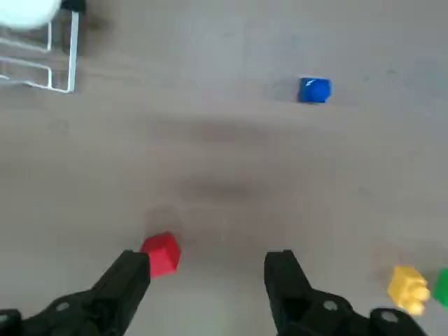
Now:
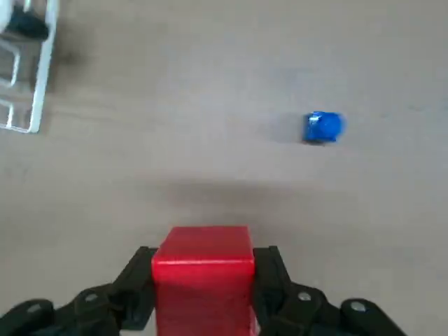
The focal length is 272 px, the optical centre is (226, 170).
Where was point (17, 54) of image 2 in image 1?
[49, 21]
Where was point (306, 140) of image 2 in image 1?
[300, 101]
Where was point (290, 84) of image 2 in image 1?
[289, 51]
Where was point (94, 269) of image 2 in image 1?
[129, 203]
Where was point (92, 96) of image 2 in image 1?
[118, 60]
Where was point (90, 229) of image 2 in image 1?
[124, 172]
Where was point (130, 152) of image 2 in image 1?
[154, 110]
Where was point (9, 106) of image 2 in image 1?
[48, 68]
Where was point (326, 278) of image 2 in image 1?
[309, 208]
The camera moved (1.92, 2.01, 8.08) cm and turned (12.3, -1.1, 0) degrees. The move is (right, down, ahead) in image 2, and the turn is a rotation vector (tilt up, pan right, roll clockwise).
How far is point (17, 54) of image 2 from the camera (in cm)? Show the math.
In image 1: (49, 21)
Lens distortion: small
With the camera's turn undone = (49, 21) rotated by (-12.3, 1.1, 0) degrees = (71, 91)
Shift in x = 71 − 17 = 54 px
Pixels from centre = 71 − 226 = -155 px
Depth = (focal length × move right − pixels from centre × move ahead) ÷ shift = (272 × 1.92 − (-155) × 8.08) ÷ 54 = (522.24 − (-1252.4)) ÷ 54 = 1774.64 ÷ 54 = 32.9 cm
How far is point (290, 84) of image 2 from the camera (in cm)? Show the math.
In image 1: (289, 51)
Lens distortion: small
With the camera's turn undone = (289, 51) rotated by (-12.3, 1.1, 0) degrees = (290, 115)
Shift in y = 115 − 84 = 31 px
Pixels from centre = 115 − 170 = -55 px
Depth = (focal length × move down − pixels from centre × move ahead) ÷ shift = (272 × 2.01 − (-55) × 8.08) ÷ 31 = (546.72 − (-444.4)) ÷ 31 = 991.12 ÷ 31 = 32.0 cm
